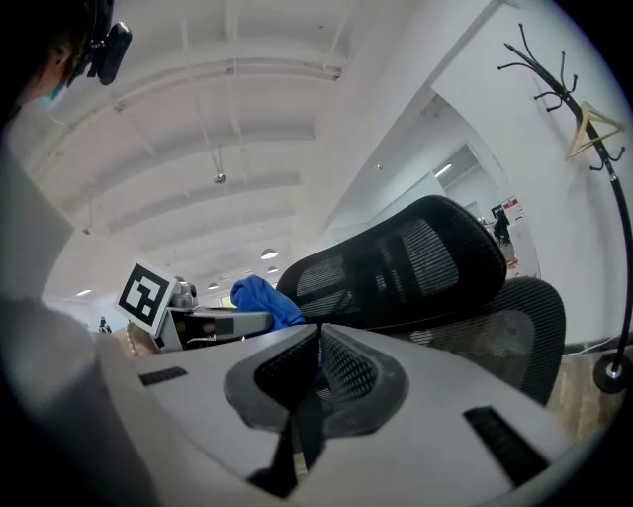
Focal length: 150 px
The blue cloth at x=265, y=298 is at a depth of 20.1 cm.
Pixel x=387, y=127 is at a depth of 109.1 cm.
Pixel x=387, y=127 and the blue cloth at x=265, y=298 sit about 168.1 cm from each other.
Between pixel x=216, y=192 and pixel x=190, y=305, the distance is 385.6 cm.
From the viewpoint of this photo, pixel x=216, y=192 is 292.4 cm away.
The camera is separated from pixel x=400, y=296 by 18.4 cm.
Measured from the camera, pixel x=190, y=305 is 15.5 cm away.
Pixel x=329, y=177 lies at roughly 233.5 cm from the camera.
